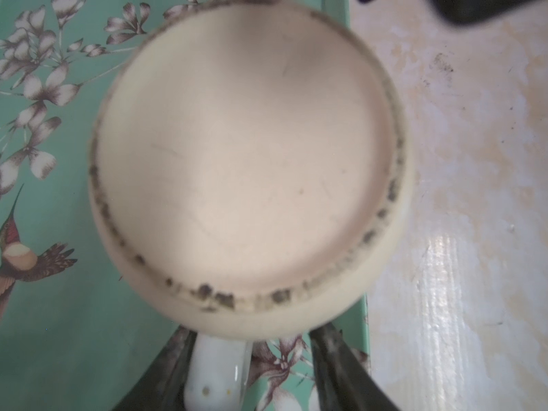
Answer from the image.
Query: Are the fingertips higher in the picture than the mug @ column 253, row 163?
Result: No.
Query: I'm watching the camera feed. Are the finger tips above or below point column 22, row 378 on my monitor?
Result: In the photo, the finger tips are above point column 22, row 378.
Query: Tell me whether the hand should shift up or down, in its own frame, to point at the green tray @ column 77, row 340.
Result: Go down.
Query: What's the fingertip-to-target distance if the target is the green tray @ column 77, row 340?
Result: 4.3 inches, roughly.
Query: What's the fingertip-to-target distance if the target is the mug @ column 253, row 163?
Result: 2.7 inches, roughly.
